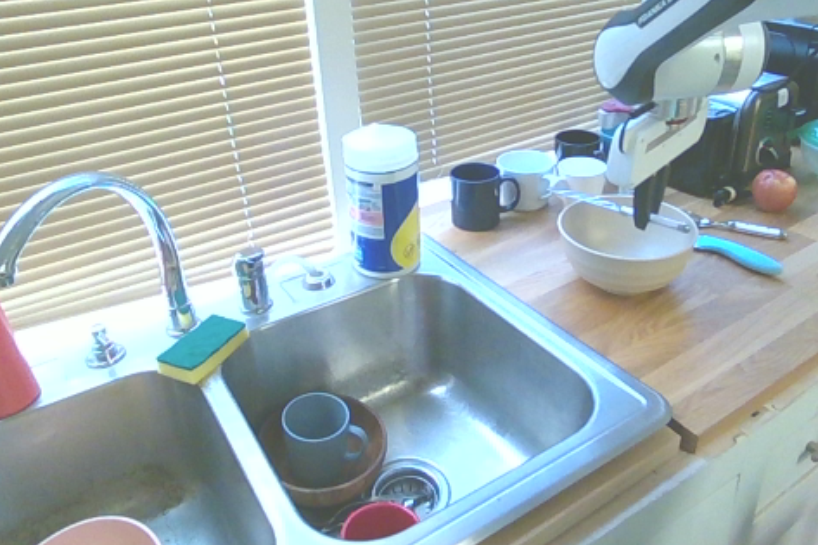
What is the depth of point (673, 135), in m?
0.88
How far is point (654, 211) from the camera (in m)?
0.93
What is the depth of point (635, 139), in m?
0.81
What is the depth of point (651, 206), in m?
0.92
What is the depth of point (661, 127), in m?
0.84
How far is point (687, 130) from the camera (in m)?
0.90
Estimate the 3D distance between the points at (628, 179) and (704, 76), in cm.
16.5
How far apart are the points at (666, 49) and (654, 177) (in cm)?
29.5
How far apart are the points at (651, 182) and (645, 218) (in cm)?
6.1
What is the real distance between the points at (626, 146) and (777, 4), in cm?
29.1
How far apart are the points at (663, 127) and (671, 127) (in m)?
0.01
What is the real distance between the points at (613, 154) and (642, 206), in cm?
13.2
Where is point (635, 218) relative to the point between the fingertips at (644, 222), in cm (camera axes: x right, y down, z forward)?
-1.4, -0.5, -0.6
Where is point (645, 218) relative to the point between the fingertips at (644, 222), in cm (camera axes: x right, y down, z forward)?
-0.5, -0.6, -2.0
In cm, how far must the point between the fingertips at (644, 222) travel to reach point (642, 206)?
3.7
